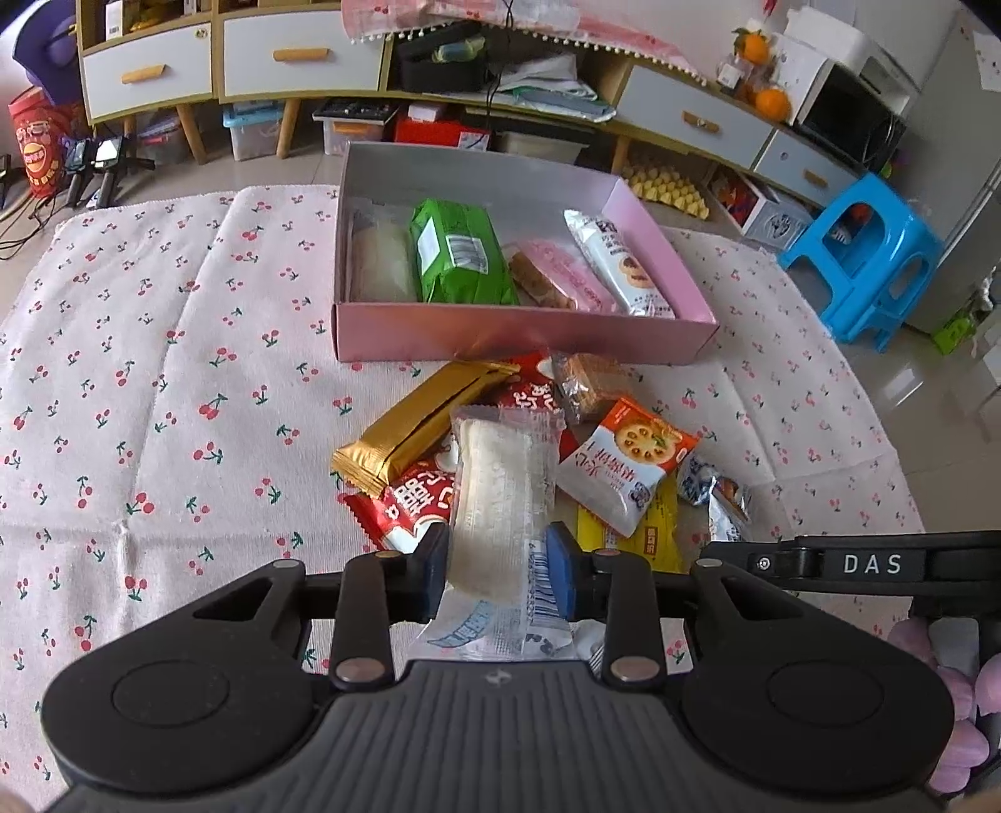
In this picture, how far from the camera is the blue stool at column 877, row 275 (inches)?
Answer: 35.3
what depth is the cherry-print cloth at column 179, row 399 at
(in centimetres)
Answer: 21.7
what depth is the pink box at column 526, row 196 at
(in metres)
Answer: 0.388
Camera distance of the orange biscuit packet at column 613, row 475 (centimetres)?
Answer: 22.3
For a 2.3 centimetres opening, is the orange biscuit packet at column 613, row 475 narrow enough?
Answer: No.
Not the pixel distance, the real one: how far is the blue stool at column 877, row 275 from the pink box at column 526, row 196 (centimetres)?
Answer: 114.8
